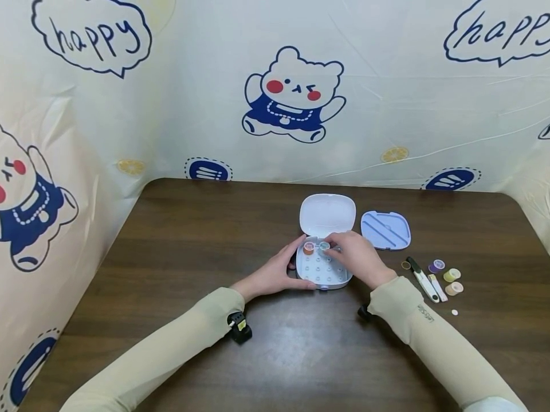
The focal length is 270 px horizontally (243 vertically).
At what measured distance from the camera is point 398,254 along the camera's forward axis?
584mm

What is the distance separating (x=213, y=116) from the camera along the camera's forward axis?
0.57 metres

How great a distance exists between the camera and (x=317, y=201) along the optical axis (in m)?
0.55

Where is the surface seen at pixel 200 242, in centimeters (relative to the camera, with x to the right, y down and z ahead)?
(-16.7, 9.2, 63.6)

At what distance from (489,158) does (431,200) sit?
0.584ft

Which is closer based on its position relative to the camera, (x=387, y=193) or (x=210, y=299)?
(x=210, y=299)

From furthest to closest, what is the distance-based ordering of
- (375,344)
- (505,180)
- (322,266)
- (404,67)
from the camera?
(505,180), (322,266), (375,344), (404,67)

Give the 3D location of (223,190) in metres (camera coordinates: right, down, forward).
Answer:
(-0.138, -0.046, 0.752)

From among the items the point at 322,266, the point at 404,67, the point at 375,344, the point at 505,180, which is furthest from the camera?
the point at 505,180

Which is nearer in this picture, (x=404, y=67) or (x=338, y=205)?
(x=404, y=67)

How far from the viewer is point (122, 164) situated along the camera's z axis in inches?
25.75

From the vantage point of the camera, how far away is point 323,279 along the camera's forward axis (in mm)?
554

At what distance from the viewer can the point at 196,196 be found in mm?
739

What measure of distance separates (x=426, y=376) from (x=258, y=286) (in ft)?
1.09

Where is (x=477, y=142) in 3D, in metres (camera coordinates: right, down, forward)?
(0.447, -0.156, 0.546)

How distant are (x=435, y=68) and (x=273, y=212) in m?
0.47

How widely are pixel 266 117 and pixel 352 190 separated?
335mm

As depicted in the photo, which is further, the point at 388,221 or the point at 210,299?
the point at 388,221

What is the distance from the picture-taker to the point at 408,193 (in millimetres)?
720

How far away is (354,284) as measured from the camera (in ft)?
1.79

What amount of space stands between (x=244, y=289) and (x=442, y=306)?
39.3 cm

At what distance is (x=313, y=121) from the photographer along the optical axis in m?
0.54

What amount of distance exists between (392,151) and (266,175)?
1.049 ft
